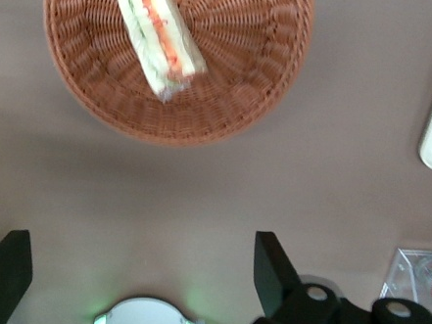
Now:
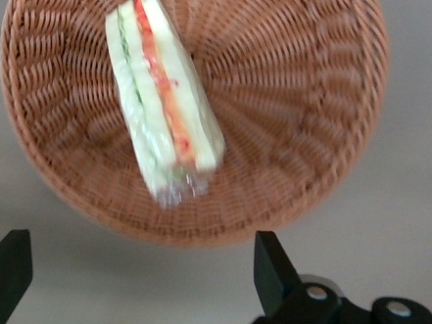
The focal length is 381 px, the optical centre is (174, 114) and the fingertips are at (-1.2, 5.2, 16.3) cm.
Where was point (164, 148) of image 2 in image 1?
[161, 62]
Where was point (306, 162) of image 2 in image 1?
[266, 76]
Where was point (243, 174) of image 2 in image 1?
[224, 91]
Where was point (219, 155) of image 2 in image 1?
[199, 68]
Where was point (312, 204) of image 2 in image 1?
[271, 104]
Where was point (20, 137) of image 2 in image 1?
[61, 73]
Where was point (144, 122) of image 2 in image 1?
[147, 49]
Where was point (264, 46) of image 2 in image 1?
out of view
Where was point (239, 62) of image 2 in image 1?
[212, 7]
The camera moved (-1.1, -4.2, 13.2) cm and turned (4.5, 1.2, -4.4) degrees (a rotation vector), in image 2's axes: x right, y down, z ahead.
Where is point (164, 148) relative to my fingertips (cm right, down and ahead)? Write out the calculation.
Same point in image 1: (161, 62)
Lens distortion: small
Corrected for the turn = (161, 62) rotated by (-4.5, -1.2, 4.4) degrees = (156, 91)
Disparity in y = 91 − 148 = -57 px
Pixels from centre = 91 − 114 = -23 px
Depth = (focal length × move down − pixels from centre × move ahead) / disparity = (381 × (-4.2) − (-23) × 13.2) / (-57) = (-1600.2 − (-303.6)) / (-57) = -1296.6 / (-57) = 22.7 cm
Right of the camera = (x − centre x) × depth / focal length = (164 − 174) × 22.7 / 381 = -0.6 cm
Down from the camera = (y − centre y) × depth / focal length = (148 − 114) × 22.7 / 381 = 2.0 cm
From the fingertips = (right, down, depth) − fingertips = (-0.6, 2.0, 22.7) − (-1.2, 5.2, 16.3) = (0.6, -3.2, 6.4) cm
Would closing now pinch that exact spot? no
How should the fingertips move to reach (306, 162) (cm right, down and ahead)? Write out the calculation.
Same point in image 1: (266, 76)
Lens distortion: small
Corrected for the turn = (266, 76) rotated by (-4.5, -1.2, 4.4) degrees = (259, 113)
Disparity in y = 113 − 162 = -49 px
Pixels from centre = 113 − 114 = -1 px
Depth = (focal length × move down − pixels from centre × move ahead) / disparity = (381 × (-4.2) − (-1) × 13.2) / (-49) = (-1600.2 − (-13.2)) / (-49) = -1587 / (-49) = 32.4 cm
Right of the camera = (x − centre x) × depth / focal length = (306 − 174) × 32.4 / 381 = 11.2 cm
Down from the camera = (y − centre y) × depth / focal length = (162 − 114) × 32.4 / 381 = 4.1 cm
From the fingertips = (right, down, depth) − fingertips = (11.2, 4.1, 32.4) − (-1.2, 5.2, 16.3) = (12.4, -1.1, 16.1) cm
Would closing now pinch that exact spot? no
